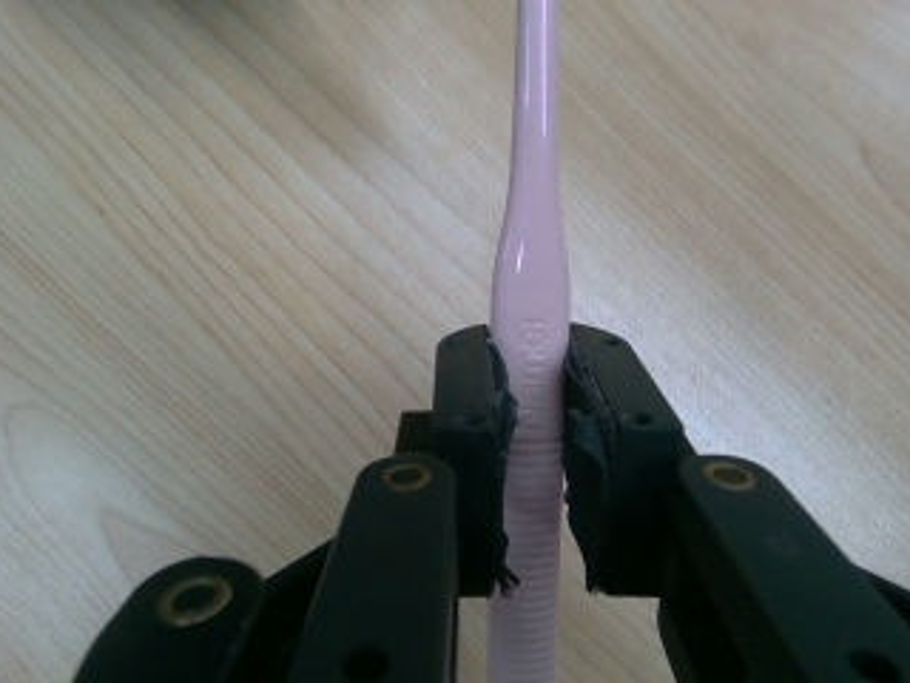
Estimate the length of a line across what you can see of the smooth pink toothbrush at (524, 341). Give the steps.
Real span ≈ 1.1 cm
Edge pixels: (496, 341), (567, 341)
Span in the image = 567 − 496 = 71 px
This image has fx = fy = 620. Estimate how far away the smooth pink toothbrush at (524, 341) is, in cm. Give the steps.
Depth = focal length × real span ÷ span in the image = 620 × 1.1 ÷ 71 = 9.6 cm
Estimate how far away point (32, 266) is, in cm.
18.8
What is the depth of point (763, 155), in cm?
18.6
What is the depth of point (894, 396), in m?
0.17
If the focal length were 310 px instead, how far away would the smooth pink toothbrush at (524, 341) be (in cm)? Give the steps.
Depth = focal length × real span ÷ span in the image = 310 × 1.1 ÷ 71 = 4.8 cm
